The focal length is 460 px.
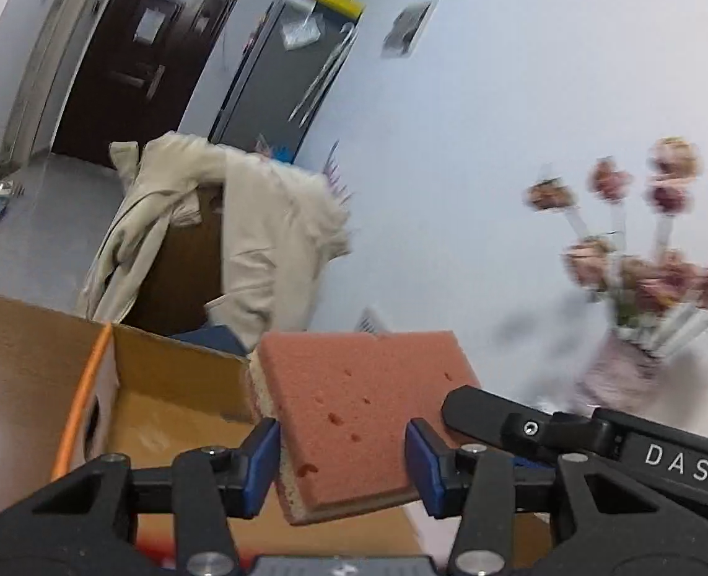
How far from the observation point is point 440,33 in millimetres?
1743

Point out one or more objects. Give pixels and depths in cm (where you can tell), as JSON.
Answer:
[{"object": "pink sponge", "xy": [355, 405]}, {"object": "open cardboard box", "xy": [176, 393], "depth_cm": 41.7}, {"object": "dark entrance door", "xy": [142, 64], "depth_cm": 370.4}, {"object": "beige coat", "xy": [250, 232], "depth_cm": 102.3}]

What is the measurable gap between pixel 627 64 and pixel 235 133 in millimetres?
2356

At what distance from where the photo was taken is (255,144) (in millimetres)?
2804

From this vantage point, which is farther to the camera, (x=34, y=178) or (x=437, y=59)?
(x=34, y=178)

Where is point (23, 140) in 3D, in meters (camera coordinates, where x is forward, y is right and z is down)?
(2.936, -2.689, -1.256)

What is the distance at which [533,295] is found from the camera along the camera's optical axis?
1.007 m

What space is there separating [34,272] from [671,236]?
240.8 cm

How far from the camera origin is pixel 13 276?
1.712m

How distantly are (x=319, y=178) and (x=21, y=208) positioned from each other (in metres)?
2.423

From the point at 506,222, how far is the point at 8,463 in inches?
45.34

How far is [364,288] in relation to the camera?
1679 mm

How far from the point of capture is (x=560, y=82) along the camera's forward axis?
3.555ft

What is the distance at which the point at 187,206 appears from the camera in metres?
0.959

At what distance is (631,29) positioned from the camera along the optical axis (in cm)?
88.5

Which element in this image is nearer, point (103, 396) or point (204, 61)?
point (103, 396)

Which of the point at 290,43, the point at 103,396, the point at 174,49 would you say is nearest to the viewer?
the point at 103,396

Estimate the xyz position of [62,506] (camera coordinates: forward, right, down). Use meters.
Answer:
(0.072, -0.059, 0.044)
